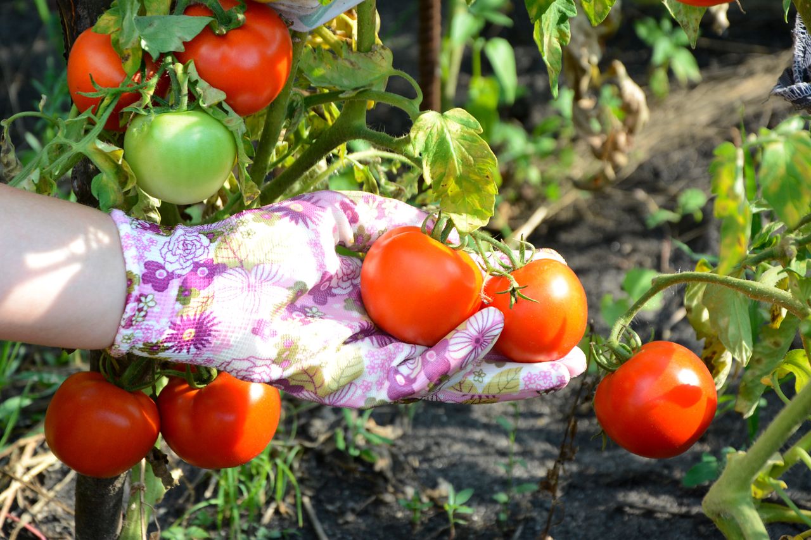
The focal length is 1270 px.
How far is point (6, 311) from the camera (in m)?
0.592
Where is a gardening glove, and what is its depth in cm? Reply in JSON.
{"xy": [304, 308], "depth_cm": 66.3}
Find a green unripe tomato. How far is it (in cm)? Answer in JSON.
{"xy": [179, 155], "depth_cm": 57.0}
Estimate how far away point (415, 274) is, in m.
0.625
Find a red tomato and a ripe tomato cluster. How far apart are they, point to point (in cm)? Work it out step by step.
Red tomato: at (657, 401), depth: about 65.0 cm
Ripe tomato cluster: at (176, 415), depth: about 68.5 cm
Difference in the image plane: about 25.2 cm
Depth difference = 68.5 - 65.0 = 3.5 cm
Straight-line distance = sqrt(difference in the image plane^2 + depth difference^2) = sqrt(25.2^2 + 3.5^2) = 25.4 cm
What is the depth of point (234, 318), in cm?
62.3
